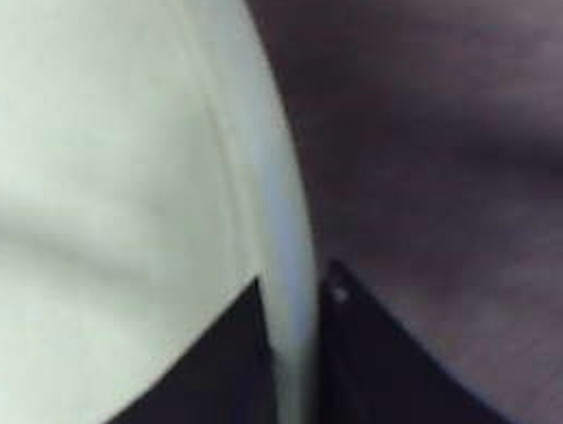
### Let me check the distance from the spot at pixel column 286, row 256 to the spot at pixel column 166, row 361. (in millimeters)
The direct distance between the spot at pixel column 286, row 256 and the spot at pixel column 166, row 361 works out to 61 millimeters.

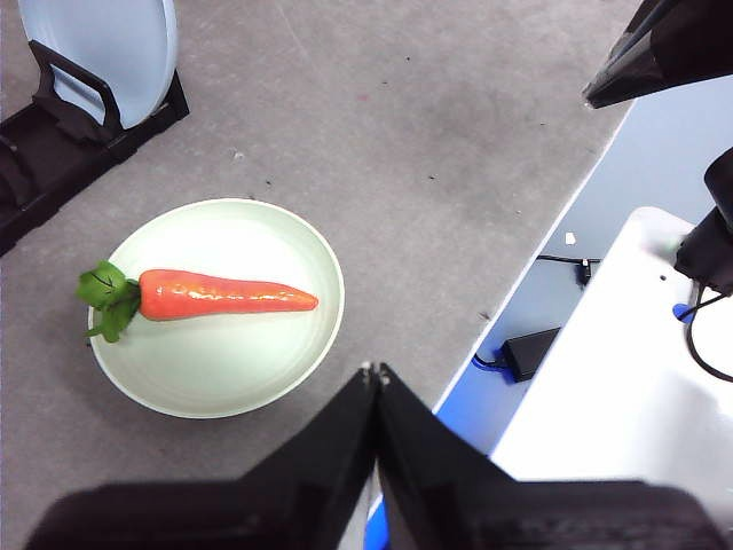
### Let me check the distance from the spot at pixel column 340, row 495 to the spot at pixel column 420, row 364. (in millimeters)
The direct distance between the spot at pixel column 340, row 495 and the spot at pixel column 420, row 364 works out to 350 millimeters.

